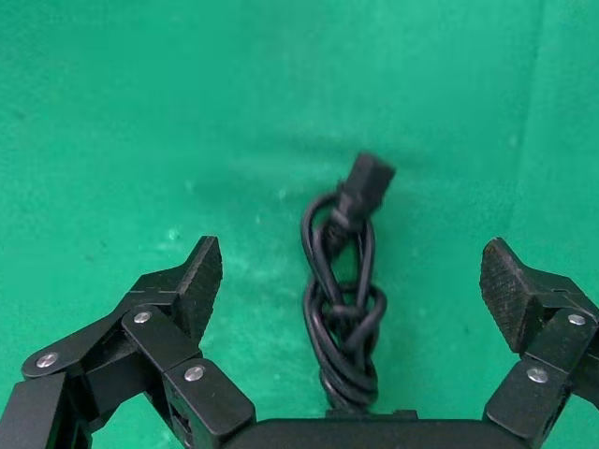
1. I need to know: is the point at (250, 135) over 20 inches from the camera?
no
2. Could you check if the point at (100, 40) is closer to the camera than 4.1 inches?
no
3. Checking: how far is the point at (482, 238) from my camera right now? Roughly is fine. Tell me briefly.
The camera is 9 inches from the point at (482, 238).
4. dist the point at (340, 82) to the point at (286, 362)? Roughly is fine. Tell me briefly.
That's roughly 7 inches.
